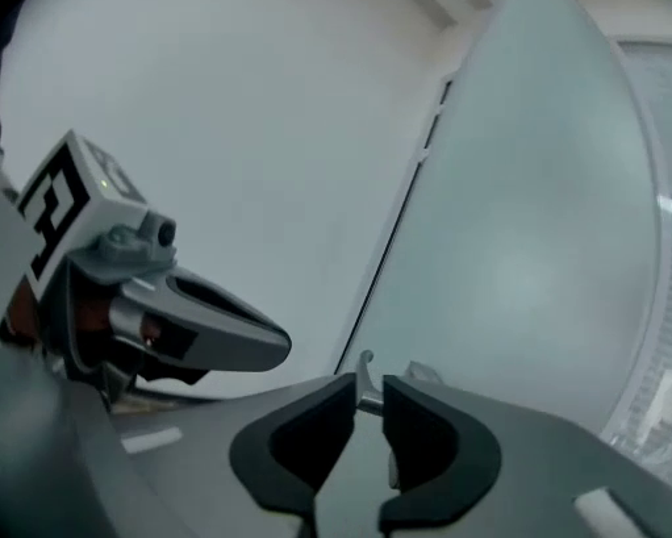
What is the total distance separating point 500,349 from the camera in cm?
38.0

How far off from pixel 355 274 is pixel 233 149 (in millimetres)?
780

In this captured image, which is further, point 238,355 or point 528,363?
point 528,363

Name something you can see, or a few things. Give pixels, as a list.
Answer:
- handle (364, 371)

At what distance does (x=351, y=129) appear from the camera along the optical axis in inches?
34.21

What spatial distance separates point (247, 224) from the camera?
0.806 m

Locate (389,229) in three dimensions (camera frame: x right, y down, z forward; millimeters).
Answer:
(238, -180, 856)

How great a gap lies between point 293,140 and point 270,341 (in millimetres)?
922

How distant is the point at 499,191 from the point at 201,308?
2.489 ft

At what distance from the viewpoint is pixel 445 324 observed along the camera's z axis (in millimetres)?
540

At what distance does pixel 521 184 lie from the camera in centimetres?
42.3

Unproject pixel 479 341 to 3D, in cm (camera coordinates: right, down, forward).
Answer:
(39.0, 20.0, 43.5)

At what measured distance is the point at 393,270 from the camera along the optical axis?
0.781m

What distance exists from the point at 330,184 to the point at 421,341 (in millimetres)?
766

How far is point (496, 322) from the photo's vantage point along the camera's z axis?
0.410 m

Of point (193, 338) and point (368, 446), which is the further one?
point (368, 446)

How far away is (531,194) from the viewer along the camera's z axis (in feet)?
1.283

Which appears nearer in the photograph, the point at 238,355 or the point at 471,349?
the point at 238,355
